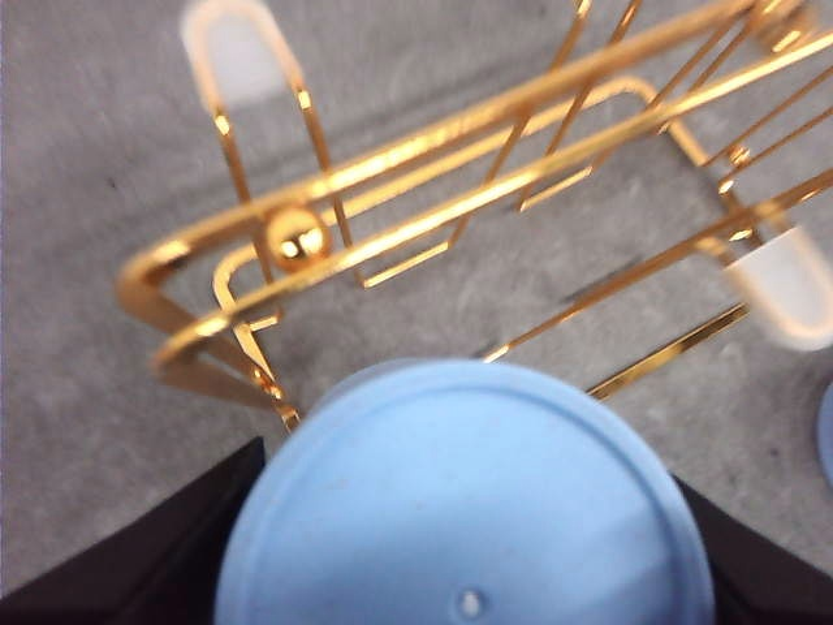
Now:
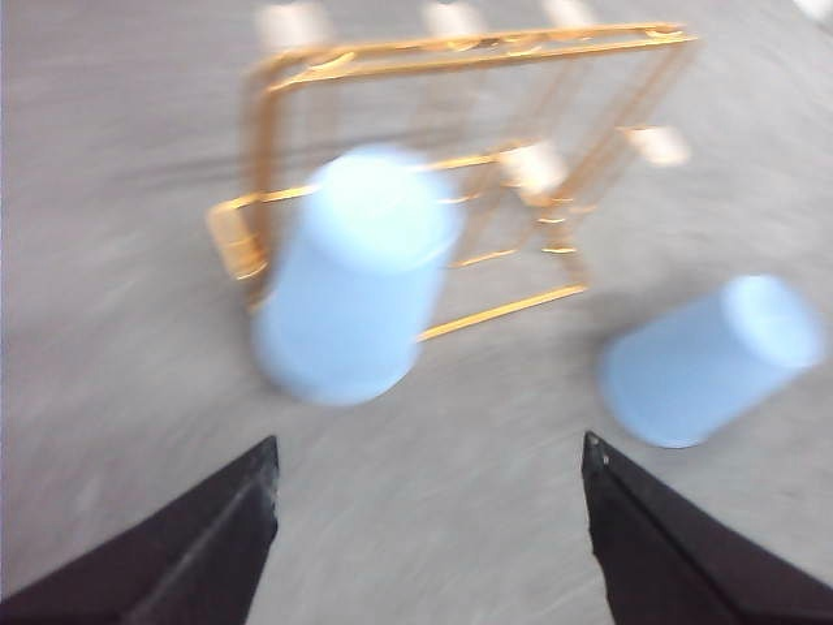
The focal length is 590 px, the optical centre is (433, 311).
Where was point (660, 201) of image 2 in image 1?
out of view
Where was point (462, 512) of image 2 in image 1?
out of view
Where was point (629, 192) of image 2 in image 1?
out of view
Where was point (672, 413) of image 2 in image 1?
out of view
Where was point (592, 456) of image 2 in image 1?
on the gripper
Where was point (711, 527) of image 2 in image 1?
on the gripper
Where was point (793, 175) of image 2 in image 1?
out of view
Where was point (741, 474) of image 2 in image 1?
out of view
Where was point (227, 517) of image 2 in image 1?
on the gripper
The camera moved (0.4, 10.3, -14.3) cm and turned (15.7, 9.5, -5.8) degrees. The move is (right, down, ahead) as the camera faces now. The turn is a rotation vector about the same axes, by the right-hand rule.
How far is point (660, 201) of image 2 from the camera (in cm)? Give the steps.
In image 1: out of view, so can't triangulate
Estimated depth ≈ 51.0 cm
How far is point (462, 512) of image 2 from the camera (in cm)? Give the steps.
In image 1: out of view, so can't triangulate
Estimated depth ≈ 33.4 cm
